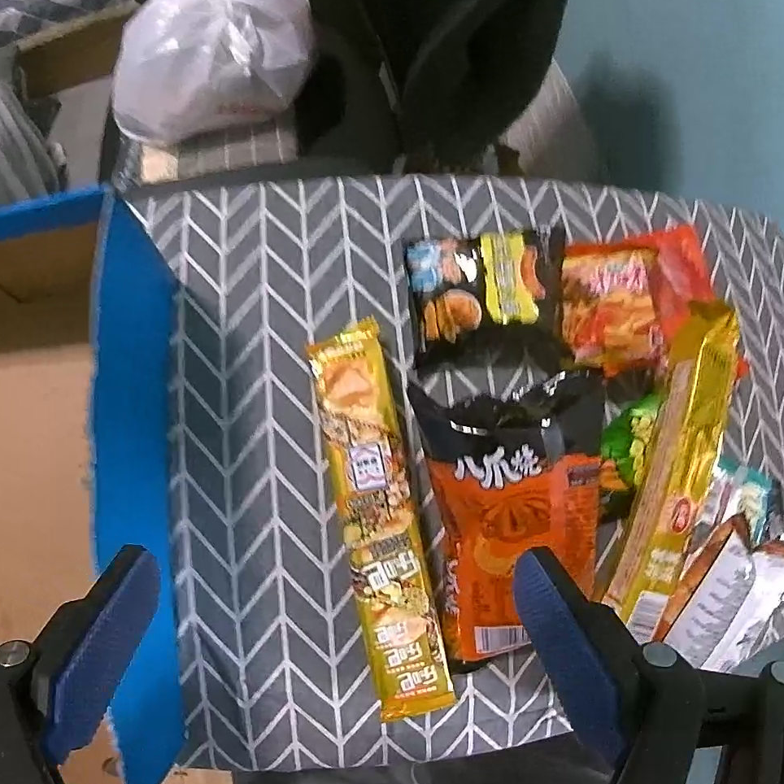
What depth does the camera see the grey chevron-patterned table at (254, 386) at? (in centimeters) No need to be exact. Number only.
29
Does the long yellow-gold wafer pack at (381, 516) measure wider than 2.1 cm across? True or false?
True.
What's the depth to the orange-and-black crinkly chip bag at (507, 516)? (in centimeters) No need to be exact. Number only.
21
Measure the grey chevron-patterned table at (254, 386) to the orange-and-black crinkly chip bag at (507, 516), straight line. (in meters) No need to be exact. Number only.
0.16
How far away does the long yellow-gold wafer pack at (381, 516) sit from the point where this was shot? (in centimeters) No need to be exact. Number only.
25
